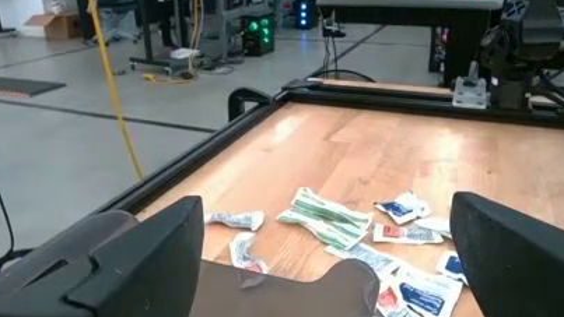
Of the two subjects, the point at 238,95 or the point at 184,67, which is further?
the point at 184,67

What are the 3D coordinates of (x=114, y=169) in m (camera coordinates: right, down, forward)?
(-0.907, 0.058, 2.452)

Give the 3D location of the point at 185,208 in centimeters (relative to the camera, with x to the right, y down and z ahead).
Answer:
(-2.0, 1.1, 9.7)

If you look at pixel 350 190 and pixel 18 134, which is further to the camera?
pixel 18 134

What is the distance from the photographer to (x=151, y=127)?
3.046 m

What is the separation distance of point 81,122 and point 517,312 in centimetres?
340.9

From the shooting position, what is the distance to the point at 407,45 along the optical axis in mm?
4355

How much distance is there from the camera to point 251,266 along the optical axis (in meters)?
0.378

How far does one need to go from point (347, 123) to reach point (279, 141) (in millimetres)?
128

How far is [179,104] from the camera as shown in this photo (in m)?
3.502

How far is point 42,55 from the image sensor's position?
488.0cm

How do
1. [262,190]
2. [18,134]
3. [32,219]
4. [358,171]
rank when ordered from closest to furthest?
[262,190] → [358,171] → [32,219] → [18,134]

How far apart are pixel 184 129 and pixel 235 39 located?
2081 millimetres

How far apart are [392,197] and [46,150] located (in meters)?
2.696

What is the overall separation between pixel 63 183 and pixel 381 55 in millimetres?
2790

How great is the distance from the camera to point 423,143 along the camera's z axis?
621 mm

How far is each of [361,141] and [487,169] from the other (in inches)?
6.46

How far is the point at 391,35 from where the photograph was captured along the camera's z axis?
4642 millimetres

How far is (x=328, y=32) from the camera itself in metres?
1.290

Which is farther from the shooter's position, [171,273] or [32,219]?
[32,219]

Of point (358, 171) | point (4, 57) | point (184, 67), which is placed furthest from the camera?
point (4, 57)

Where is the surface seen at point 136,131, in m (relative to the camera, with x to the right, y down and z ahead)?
(-0.955, -0.177, 2.968)

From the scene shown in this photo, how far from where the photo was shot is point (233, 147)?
0.618m
